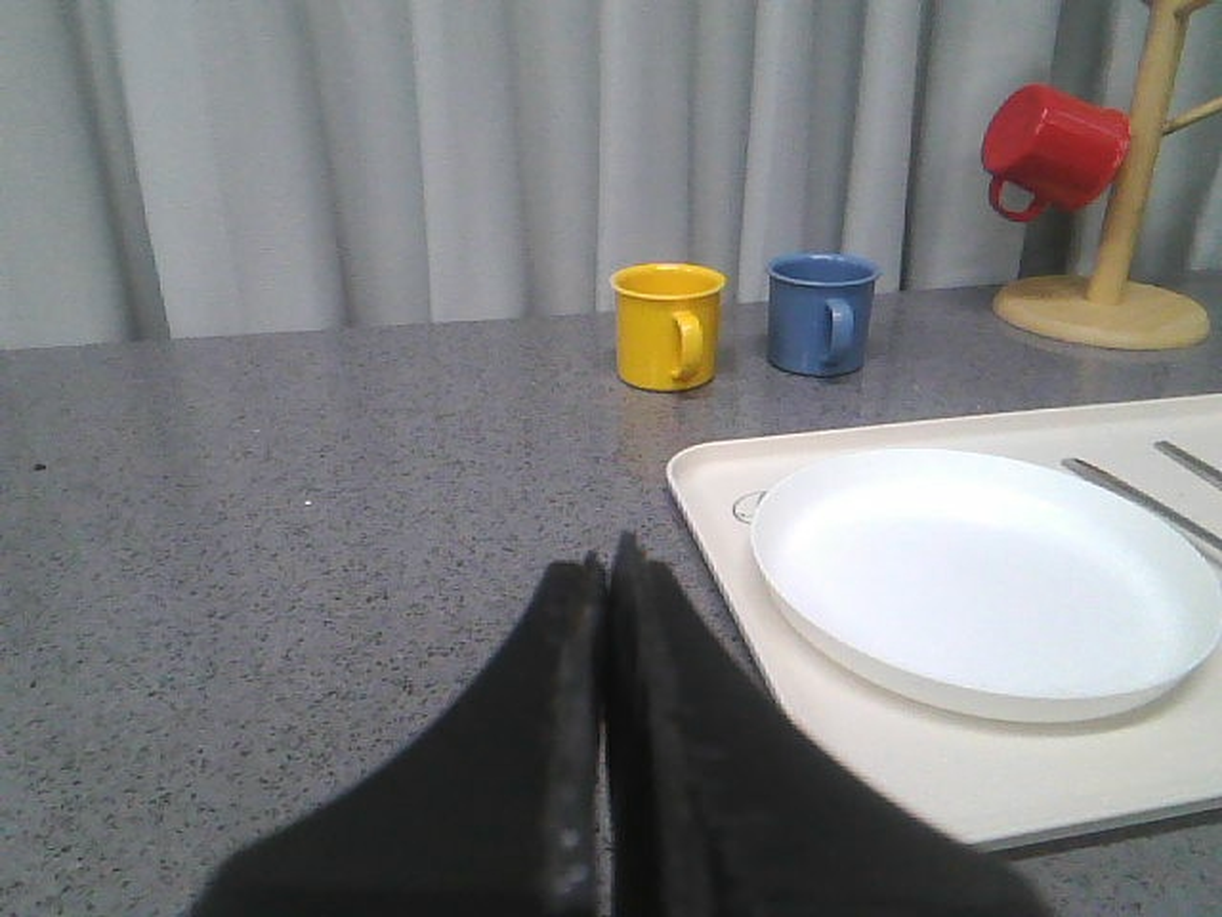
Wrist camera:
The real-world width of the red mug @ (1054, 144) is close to 0.094 m.
